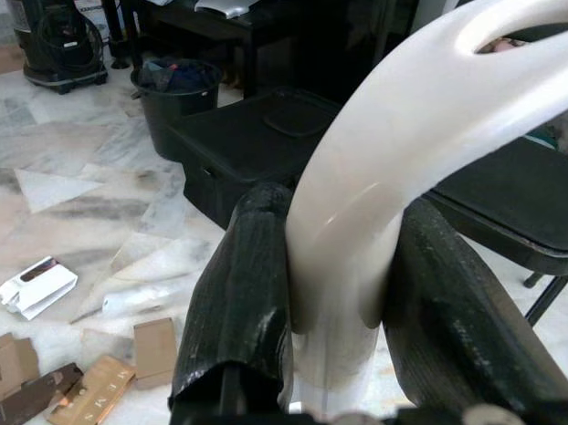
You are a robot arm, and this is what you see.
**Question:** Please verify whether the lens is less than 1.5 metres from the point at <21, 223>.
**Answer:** yes

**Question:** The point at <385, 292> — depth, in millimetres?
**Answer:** around 72 millimetres

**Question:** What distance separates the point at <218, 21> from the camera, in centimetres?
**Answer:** around 106.2 centimetres

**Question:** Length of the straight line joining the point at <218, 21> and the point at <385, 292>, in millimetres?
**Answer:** around 1161 millimetres

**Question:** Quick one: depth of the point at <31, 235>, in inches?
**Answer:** around 38.6 inches

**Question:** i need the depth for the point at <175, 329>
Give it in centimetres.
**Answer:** around 81.3 centimetres

